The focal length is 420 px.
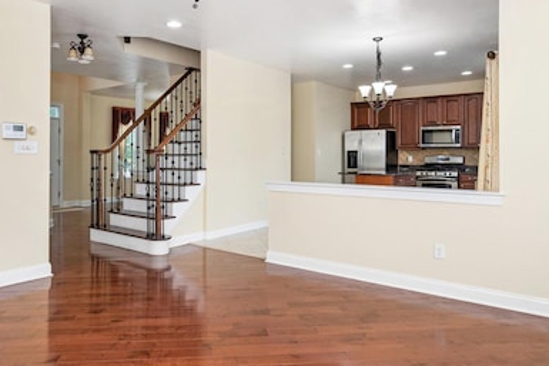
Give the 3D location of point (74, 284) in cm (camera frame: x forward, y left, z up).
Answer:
(375, 183, -92)

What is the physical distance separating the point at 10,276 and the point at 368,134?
21.7ft

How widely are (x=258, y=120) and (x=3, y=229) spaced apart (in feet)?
13.2

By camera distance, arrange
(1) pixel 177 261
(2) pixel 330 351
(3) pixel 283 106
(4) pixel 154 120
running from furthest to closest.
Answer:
(4) pixel 154 120 > (3) pixel 283 106 > (1) pixel 177 261 > (2) pixel 330 351

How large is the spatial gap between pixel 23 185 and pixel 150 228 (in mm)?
1746

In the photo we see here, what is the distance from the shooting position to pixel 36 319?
2.92 metres

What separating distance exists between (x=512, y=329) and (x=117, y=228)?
14.9 ft

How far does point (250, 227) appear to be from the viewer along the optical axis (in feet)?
21.7

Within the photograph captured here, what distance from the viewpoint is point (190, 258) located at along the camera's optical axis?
4.82m

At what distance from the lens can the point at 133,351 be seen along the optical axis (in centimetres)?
252

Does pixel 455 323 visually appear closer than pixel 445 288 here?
Yes

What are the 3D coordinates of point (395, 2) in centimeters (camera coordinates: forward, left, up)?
(398, -113, 172)

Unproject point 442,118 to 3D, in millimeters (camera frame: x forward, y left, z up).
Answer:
(8077, -3093, 1222)

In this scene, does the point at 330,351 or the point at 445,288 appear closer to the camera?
the point at 330,351

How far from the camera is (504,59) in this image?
338 cm

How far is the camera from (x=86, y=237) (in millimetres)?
5842

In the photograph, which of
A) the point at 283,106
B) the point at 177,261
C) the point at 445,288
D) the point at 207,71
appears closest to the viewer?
the point at 445,288

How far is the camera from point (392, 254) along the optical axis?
398 cm

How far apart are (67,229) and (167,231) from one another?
2057 mm

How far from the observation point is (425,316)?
3.25 metres

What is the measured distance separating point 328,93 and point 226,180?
3.53 m

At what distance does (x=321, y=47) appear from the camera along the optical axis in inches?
223

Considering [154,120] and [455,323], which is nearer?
[455,323]
